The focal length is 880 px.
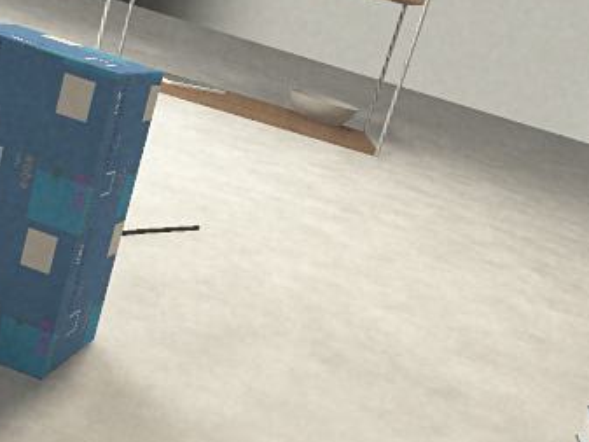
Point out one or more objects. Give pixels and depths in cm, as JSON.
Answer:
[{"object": "box", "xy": [21, 194], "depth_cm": 43.3}]

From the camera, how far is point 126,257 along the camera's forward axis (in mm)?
677

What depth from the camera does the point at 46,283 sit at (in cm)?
43.9

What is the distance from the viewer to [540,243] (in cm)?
130.0

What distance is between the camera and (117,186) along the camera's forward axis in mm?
466

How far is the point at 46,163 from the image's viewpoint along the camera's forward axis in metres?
0.427

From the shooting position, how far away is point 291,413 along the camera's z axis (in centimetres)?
50.1

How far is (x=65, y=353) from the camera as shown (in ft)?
1.549

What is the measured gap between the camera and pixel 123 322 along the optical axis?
554 millimetres
